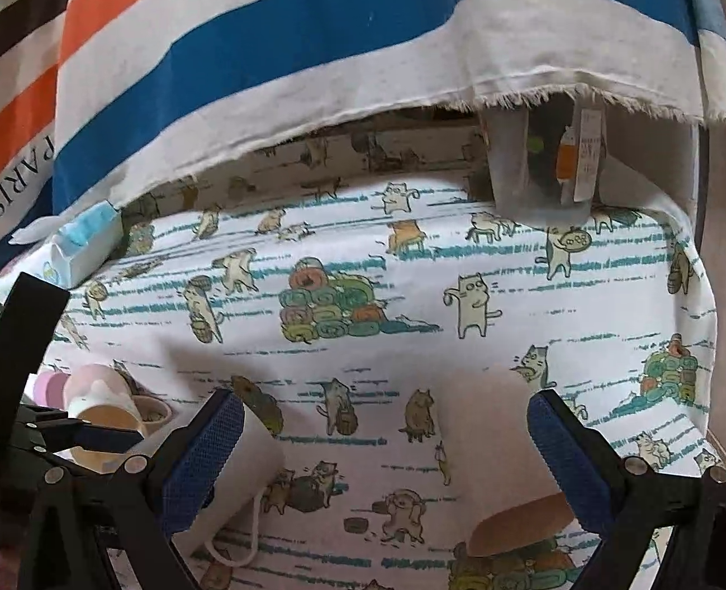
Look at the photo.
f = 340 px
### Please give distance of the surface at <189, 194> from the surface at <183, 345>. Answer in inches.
about 7.7 inches

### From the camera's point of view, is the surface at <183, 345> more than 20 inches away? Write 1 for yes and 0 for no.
0

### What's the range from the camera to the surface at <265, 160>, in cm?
about 34.0 centimetres

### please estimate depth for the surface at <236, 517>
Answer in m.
about 0.198 metres

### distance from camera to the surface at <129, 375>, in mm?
about 291 millimetres

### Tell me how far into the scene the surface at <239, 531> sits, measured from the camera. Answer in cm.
about 18.8 centimetres

